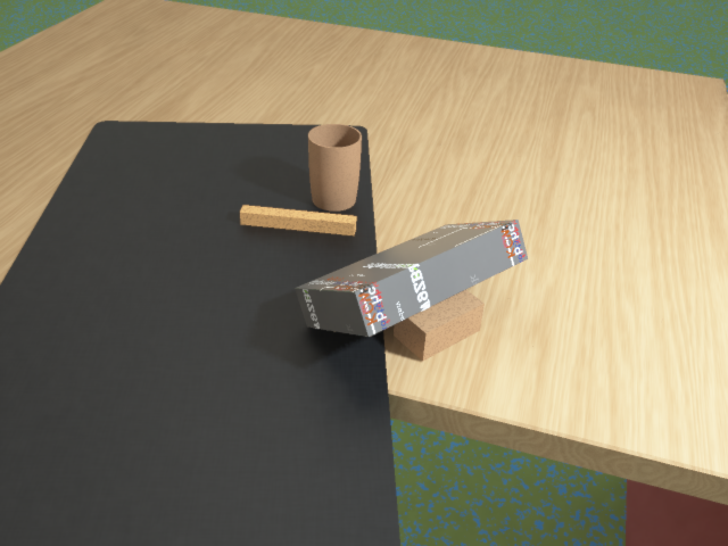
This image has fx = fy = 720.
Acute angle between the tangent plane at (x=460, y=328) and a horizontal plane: 90°
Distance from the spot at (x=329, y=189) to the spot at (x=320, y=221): 4 centimeters
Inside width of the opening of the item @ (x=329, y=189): 5 centimeters
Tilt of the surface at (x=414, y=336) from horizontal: 90°
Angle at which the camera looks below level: 37°
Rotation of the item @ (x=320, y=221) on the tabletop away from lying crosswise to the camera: 7°
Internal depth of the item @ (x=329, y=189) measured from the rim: 7 centimeters
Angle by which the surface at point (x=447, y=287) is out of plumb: 32°
